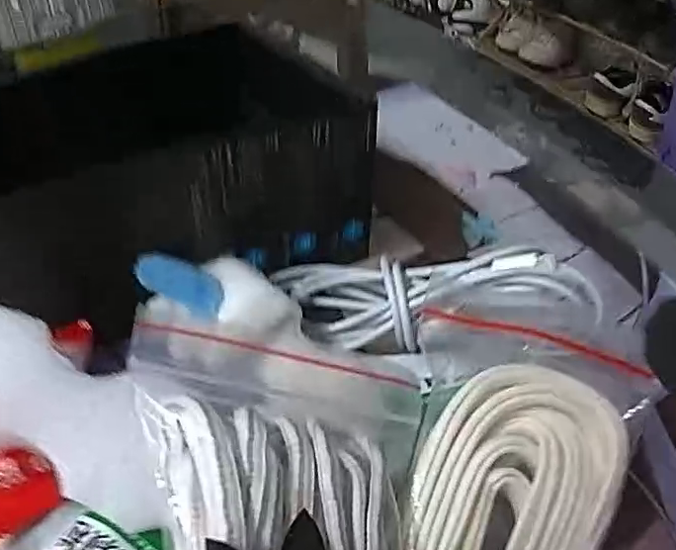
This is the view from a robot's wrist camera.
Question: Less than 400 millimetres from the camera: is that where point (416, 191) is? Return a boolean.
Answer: true

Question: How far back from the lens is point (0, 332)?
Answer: Its depth is about 137 millimetres.

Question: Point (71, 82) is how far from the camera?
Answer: 254 millimetres or so.

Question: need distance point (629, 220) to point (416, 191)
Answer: My estimate is 121 millimetres.

